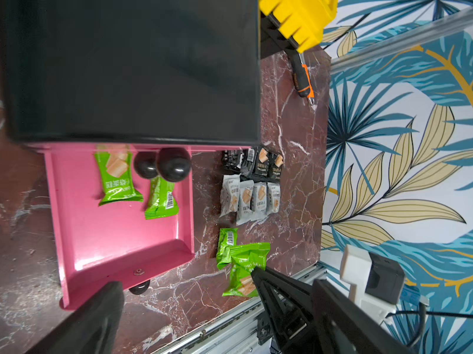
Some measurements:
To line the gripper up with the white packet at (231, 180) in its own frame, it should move 0.031m to the right and 0.096m down.
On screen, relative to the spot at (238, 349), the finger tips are higher.
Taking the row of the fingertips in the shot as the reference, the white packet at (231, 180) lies above it.
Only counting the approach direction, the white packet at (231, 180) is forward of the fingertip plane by 0.287m.
